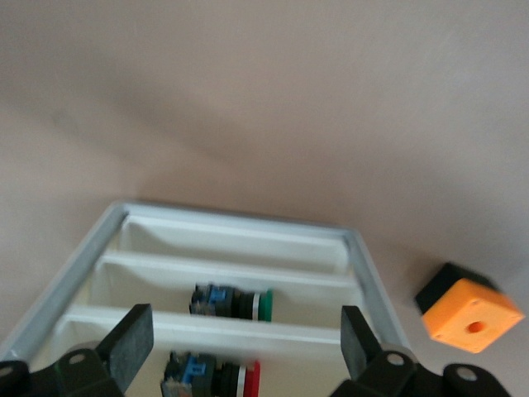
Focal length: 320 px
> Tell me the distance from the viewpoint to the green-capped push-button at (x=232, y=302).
Its depth is about 0.307 metres.
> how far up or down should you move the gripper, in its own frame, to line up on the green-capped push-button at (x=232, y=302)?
Shift 0.046 metres down.
